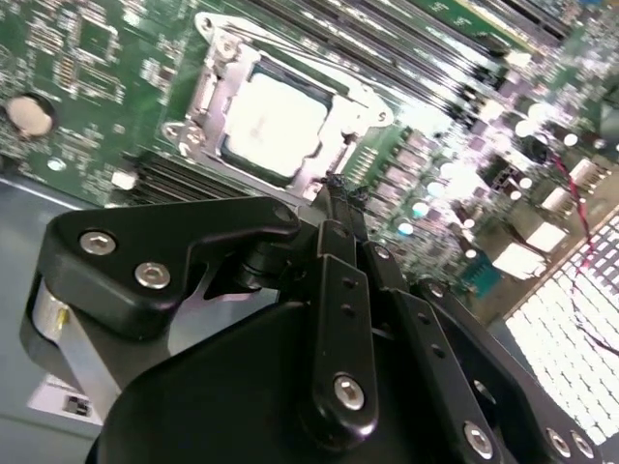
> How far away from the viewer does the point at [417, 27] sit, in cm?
That's 17.2 cm.
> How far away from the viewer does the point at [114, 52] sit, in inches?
Roughly 7.1 in from the viewpoint.
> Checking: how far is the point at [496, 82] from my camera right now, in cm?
The depth is 17.5 cm.
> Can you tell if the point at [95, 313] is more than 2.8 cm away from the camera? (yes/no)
yes
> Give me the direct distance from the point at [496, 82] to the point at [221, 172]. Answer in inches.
Somewhere around 5.6 in.
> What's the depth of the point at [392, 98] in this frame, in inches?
7.5 in.
